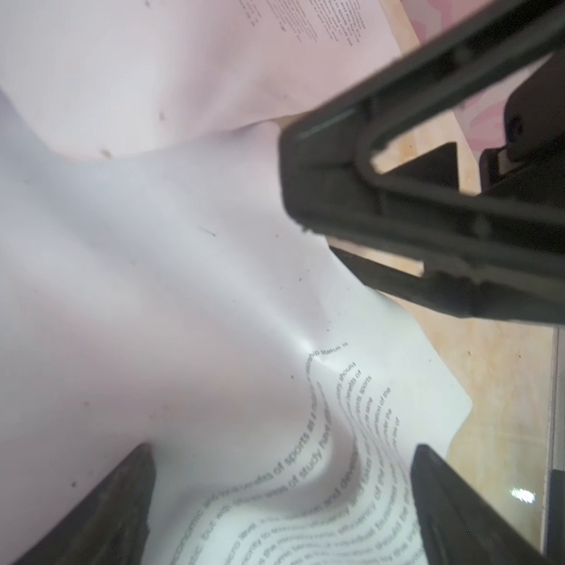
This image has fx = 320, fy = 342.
Input: Moving forward 8cm along where it's aimed, does the hand stay short of the printed file at pixel (279, 342)? Yes or no?
Output: no
Input: Could you tell me the side and height adjustment to line the gripper up with the printed file at pixel (279, 342)?
Output: right: 0.1cm, then up: 0.8cm
